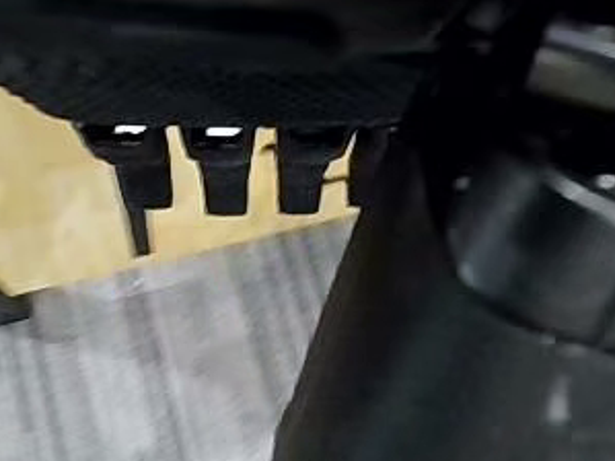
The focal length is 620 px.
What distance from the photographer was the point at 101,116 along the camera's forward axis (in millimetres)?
87

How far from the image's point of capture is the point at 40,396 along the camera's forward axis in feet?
1.923

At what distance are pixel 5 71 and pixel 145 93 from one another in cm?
1.6

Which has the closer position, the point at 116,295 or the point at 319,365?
the point at 319,365

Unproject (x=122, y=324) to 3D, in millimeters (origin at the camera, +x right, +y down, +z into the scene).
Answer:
(-188, 96, 619)

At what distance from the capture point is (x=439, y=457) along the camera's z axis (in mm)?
59

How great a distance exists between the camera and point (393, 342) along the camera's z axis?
0.059 m

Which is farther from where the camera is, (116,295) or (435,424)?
(116,295)

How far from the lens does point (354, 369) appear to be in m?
0.064

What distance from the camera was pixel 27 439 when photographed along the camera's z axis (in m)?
0.573

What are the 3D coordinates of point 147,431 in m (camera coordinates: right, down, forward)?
(-0.157, 0.198, 0.591)

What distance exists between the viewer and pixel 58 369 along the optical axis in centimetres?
59.6

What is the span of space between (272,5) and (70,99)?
0.121ft

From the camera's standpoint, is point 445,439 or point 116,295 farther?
point 116,295

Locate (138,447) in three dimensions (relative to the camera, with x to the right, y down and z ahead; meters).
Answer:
(-0.164, 0.213, 0.585)

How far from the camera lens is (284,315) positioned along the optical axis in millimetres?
647

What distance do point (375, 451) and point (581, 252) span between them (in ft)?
0.091

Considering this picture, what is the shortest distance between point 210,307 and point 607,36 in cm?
60.4

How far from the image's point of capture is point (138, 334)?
2.028ft

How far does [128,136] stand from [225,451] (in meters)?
0.532

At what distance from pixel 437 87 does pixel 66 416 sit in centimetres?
61.1
